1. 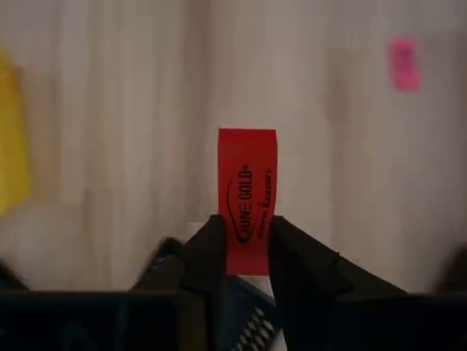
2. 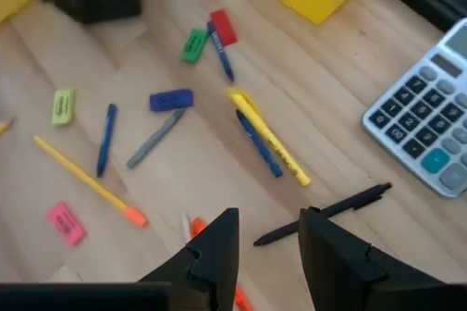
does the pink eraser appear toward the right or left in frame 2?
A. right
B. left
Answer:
B
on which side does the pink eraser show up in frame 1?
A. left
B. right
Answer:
B
